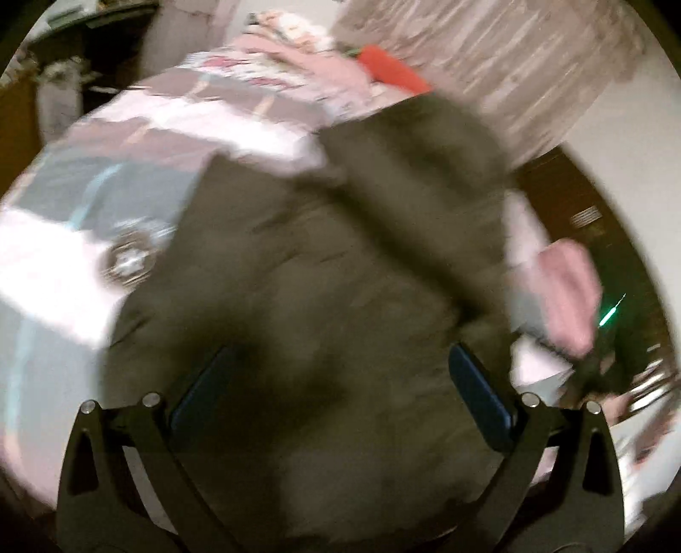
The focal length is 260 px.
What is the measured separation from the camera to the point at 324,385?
239 mm

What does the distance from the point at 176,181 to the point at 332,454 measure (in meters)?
0.403

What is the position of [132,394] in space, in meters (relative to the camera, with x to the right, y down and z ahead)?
(-0.180, 0.107, 0.153)

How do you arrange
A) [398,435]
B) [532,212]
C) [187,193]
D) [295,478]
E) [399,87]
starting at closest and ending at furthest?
1. [295,478]
2. [398,435]
3. [187,193]
4. [399,87]
5. [532,212]

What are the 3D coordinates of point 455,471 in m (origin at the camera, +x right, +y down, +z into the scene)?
(0.149, 0.260, 0.240)

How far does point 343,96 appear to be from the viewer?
0.854 meters

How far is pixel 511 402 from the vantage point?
0.063 m

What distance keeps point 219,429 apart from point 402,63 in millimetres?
1616

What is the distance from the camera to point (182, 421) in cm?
6.2

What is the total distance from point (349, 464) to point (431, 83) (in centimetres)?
169.0

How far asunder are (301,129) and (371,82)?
2.584ft

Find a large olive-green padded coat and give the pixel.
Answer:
[323, 272]

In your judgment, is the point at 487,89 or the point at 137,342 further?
the point at 487,89

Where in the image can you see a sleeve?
(425, 204)

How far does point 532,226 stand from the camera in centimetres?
127.3

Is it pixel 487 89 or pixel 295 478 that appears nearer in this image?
pixel 295 478

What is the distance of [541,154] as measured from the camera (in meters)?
1.397

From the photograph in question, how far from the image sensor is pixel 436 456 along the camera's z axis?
0.819 feet

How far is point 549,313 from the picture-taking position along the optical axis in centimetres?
73.7
